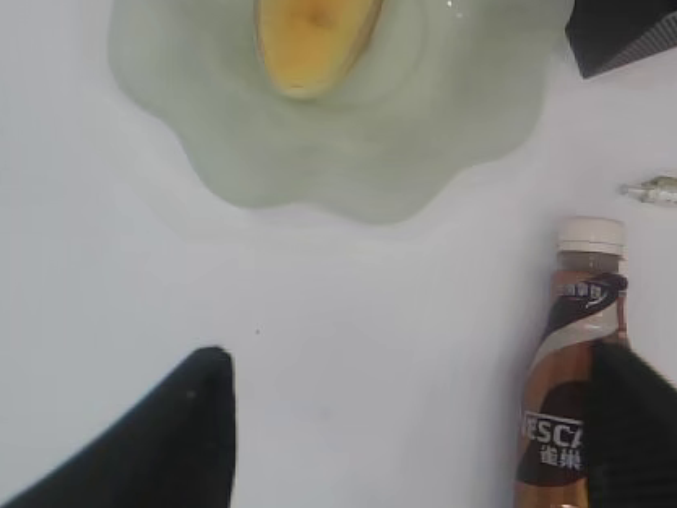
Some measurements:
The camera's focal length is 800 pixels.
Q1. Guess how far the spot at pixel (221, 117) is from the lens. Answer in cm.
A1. 39.1 centimetres

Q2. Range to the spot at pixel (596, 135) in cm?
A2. 42.1 centimetres

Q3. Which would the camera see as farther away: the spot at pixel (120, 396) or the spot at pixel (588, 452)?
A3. the spot at pixel (120, 396)

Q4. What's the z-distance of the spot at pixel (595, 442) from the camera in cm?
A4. 11.3 centimetres

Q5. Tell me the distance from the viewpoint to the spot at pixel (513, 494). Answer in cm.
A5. 39.0 centimetres

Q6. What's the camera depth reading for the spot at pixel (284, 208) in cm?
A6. 41.6 centimetres

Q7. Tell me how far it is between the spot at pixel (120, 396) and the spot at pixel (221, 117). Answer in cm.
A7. 14.7 centimetres

